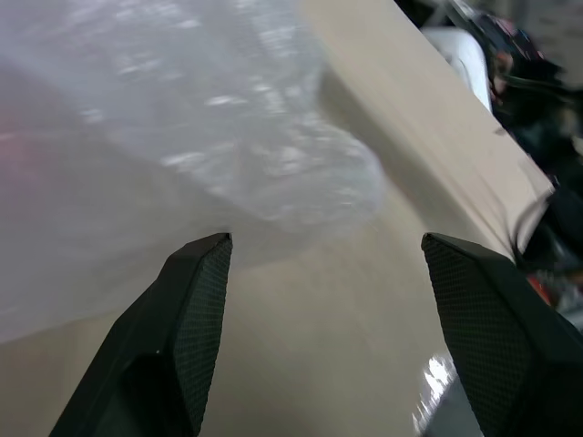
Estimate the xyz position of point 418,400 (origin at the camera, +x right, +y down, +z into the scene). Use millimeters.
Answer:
(66, 94, 184)

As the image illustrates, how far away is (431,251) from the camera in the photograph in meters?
0.099

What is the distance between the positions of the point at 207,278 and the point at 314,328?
105 mm

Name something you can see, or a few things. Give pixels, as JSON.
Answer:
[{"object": "plastic bag", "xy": [182, 136]}]

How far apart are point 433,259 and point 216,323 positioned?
5.9 centimetres

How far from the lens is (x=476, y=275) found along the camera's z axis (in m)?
0.073

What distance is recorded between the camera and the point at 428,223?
11.44 inches

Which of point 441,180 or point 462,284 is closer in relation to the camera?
point 462,284

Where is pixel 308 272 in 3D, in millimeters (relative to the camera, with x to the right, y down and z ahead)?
(9, 28, 187)

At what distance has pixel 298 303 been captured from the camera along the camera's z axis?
17.1 cm

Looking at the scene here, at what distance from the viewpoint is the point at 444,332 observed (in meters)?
0.087

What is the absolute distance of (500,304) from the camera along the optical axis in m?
0.064

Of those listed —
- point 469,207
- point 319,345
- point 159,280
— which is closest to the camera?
point 159,280

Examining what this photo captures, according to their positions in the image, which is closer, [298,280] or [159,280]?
[159,280]

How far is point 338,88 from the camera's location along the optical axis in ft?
0.994

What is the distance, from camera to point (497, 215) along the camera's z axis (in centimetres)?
33.6

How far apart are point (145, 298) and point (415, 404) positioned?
6.60 inches
